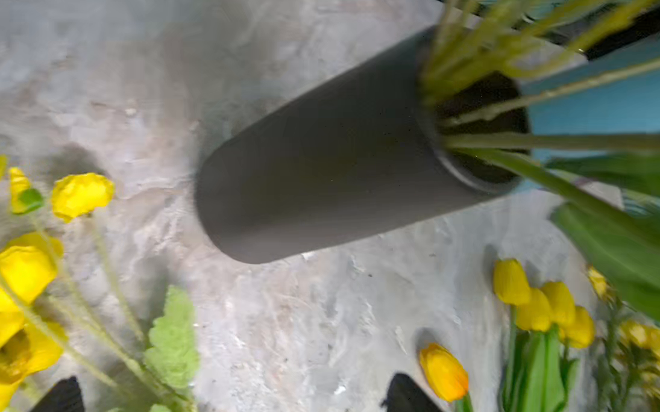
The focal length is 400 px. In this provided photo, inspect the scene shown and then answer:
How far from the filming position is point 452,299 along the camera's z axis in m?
0.473

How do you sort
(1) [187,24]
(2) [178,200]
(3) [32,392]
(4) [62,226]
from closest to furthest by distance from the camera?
(3) [32,392]
(4) [62,226]
(2) [178,200]
(1) [187,24]

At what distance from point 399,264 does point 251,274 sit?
0.164 metres

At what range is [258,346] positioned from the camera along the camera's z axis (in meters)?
0.333

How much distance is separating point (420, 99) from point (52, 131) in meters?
0.255

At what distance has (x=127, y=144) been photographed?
290 millimetres

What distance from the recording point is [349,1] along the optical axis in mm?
463

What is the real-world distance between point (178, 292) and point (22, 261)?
99 millimetres

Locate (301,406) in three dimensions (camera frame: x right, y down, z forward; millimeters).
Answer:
(-27, 150, 348)

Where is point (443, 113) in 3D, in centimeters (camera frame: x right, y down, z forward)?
(4.1, -3.3, 16.3)

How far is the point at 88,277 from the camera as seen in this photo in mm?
264

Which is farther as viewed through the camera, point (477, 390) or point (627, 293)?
point (477, 390)

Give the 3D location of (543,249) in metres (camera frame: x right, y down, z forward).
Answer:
(0.252, 0.045, 0.586)

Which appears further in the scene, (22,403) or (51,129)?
(51,129)

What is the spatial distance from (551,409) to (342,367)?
0.808 ft

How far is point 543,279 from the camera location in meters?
0.573

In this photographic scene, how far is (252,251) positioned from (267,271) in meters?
0.054

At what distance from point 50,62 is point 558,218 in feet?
1.048

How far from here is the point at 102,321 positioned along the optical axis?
266 millimetres

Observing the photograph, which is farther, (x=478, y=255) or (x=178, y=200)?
(x=478, y=255)

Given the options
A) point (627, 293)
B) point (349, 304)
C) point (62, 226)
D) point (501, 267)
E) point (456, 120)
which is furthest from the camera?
point (501, 267)

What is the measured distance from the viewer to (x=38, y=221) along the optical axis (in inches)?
9.76

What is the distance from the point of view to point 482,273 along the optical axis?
51.0 cm
